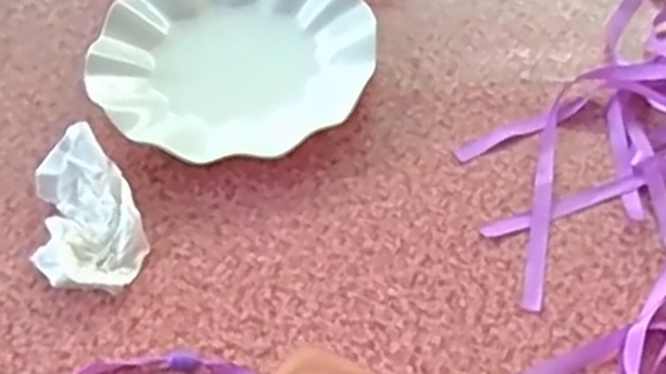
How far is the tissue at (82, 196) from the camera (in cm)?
46.6
